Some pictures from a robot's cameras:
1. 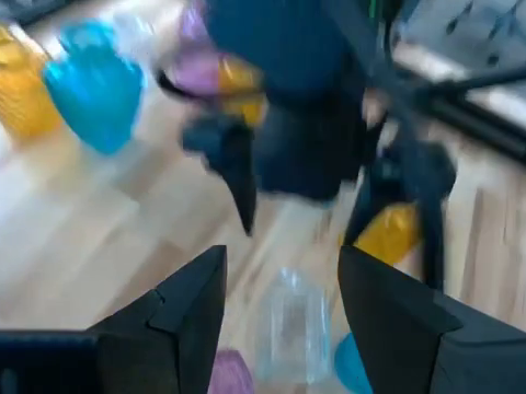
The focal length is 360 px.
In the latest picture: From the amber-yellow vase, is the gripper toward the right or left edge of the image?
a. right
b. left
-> a.
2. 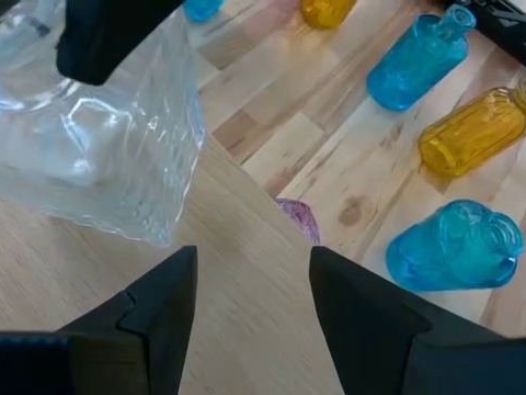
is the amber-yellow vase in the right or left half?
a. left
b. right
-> b.
